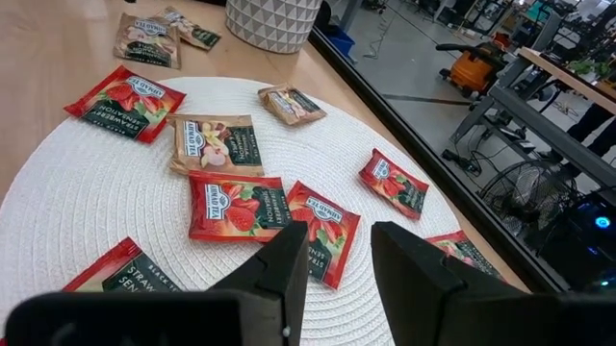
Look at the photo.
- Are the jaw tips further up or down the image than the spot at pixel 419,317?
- up
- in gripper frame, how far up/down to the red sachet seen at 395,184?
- down: 6.9 centimetres
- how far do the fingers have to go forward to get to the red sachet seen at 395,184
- 21.1 centimetres
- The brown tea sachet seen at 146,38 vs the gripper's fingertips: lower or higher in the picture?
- higher
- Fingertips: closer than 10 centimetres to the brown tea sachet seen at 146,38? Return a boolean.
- false
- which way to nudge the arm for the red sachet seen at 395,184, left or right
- right
